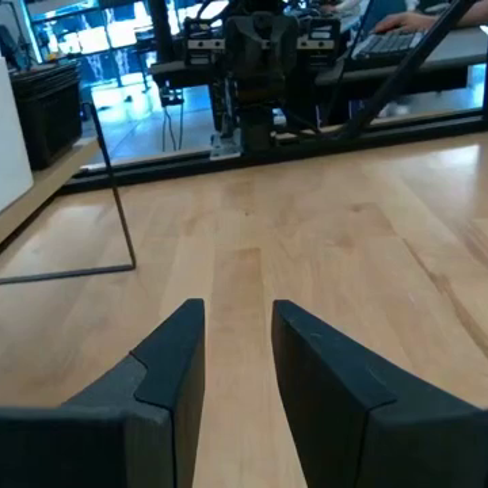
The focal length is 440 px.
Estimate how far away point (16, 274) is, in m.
0.531
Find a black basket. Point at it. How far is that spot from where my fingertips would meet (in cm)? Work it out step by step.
Where the fingertips would meet: at (235, 325), depth ≈ 11.0 cm
Black basket: at (45, 86), depth ≈ 32.9 cm
Forward = object depth − fingertip depth = 32.9 − 11.0 = 21.9 cm
Right of the fingertips ≈ -12.2 cm
Down from the fingertips ≈ -14.1 cm
Straight-line distance = √(forward² + right² + down²) = √(21.9² + (-12.2)² + (-14.1)²) = 28.8 cm
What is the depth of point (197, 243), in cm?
51.3
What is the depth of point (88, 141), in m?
0.419
